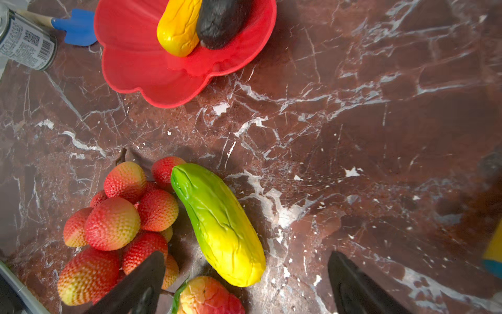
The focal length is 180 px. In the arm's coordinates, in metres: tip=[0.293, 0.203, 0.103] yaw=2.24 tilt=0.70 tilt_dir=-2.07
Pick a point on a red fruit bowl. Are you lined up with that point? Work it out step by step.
Red fruit bowl: at (170, 79)
Going straight down, the gripper lands at: (271, 225)
Gap right in the image: about -0.123 m
Gap up in the image: about 0.166 m
Image right, in the arm's axes = (cos(yaw), sin(yaw)) = (cos(2.24), sin(2.24)) = (-0.620, 0.784)
Image up, in the arm's axes = (-sin(yaw), cos(yaw)) = (-0.784, -0.620)
Move = gap right * image right + gap up * image up = -0.123 * (-0.620, 0.784) + 0.166 * (-0.784, -0.620) = (-0.054, -0.199) m
Target = tip + move = (0.293, 0.203) + (-0.054, -0.199) = (0.239, 0.004) m
Distance to move = sqrt((-0.054)^2 + (-0.199)^2) = 0.206 m
Lined up (within 0.02 m)? 0.206 >= 0.02, so no
